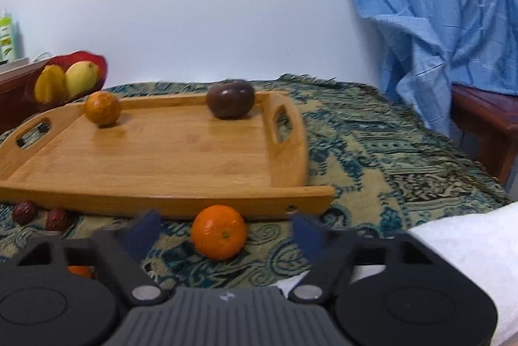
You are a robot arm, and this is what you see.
How wide do my fingers need to spread to hold the dark purple fruit @ (230, 99)?
a. 35 mm
b. 66 mm
c. 126 mm
d. 239 mm
Answer: b.
Need the farther of the red basket @ (102, 64) and the orange-brown fruit @ (103, 108) from the camera.
a. the red basket
b. the orange-brown fruit
Answer: a.
Let me check the distance from the red basket @ (102, 64) to the dark purple fruit @ (230, 99).
a. 438 mm
b. 201 mm
Answer: a.
I want to know how far the dark purple fruit @ (230, 99) is from the camera.
a. 346 mm
b. 169 mm
c. 711 mm
Answer: a.
Order the blue cloth @ (447, 9) and the wooden tray @ (157, 162) by distance to the camera: which is closest?
a. the wooden tray
b. the blue cloth
Answer: a.
